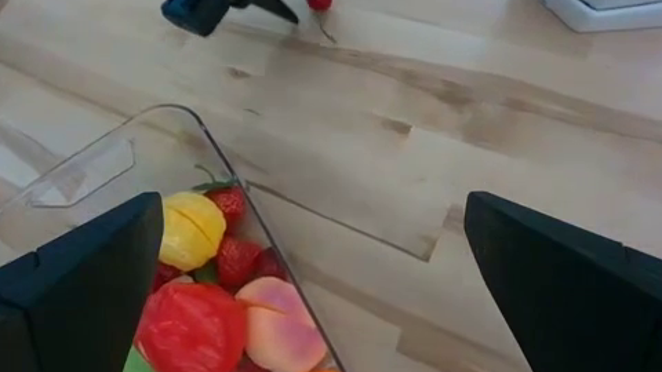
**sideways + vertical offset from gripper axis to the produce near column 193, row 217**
6.8 cm left, 9.1 cm down.

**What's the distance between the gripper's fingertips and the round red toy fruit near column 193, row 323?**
16.4 cm.

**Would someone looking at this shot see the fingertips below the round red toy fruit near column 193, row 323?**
No.

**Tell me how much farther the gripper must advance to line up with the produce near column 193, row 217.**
14.7 cm.

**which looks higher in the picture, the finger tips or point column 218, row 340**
The finger tips.

